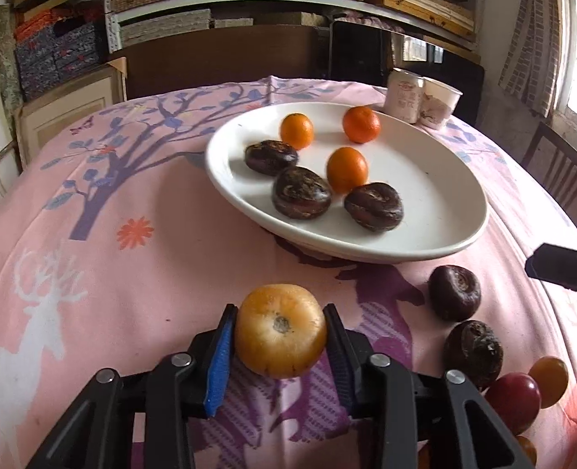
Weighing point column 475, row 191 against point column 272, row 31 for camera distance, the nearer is point column 475, row 191.
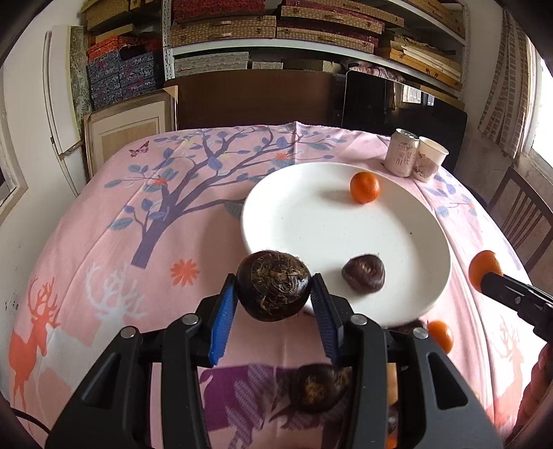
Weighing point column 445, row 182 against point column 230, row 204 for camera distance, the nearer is point column 230, row 204.
